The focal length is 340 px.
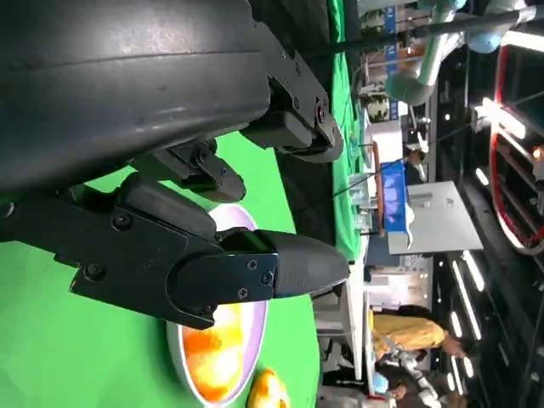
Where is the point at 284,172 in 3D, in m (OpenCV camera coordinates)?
(0.024, -0.101, 1.041)

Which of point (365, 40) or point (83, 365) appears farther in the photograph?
point (365, 40)

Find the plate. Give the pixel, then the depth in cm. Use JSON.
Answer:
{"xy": [257, 319], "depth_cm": 42.0}

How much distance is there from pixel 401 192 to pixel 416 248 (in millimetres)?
409

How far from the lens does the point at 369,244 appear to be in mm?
1807

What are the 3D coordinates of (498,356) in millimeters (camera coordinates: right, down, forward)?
(3454, 2366, 5150)

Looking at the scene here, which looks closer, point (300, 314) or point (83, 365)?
point (83, 365)

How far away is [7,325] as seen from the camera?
16.0 cm

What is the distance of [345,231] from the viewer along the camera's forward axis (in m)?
1.078

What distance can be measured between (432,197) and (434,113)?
5.099 m

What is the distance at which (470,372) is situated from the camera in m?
5.215

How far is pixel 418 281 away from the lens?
5478 mm

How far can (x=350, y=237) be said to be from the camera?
108.9 cm

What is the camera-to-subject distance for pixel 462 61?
5.559 meters

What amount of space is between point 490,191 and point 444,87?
198.9cm

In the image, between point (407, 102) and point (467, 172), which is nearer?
point (407, 102)

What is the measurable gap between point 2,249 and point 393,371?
9.348 ft

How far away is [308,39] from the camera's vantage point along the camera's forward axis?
0.834 meters
